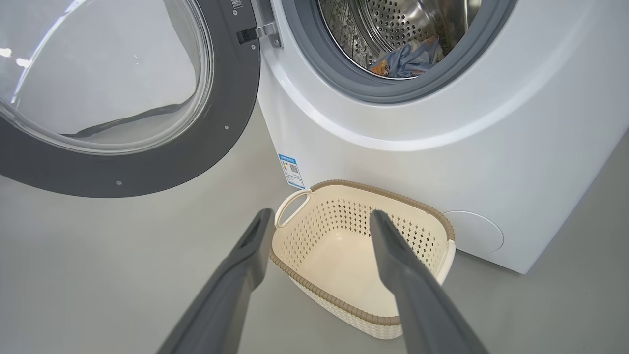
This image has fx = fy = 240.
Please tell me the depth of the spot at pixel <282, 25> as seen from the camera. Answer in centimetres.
40cm

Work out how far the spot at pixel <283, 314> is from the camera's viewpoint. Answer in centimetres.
42cm

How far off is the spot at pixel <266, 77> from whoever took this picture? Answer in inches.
19in

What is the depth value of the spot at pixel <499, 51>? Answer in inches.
10in

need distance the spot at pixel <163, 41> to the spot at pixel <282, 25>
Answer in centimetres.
18cm

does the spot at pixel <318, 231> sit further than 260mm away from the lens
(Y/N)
Y

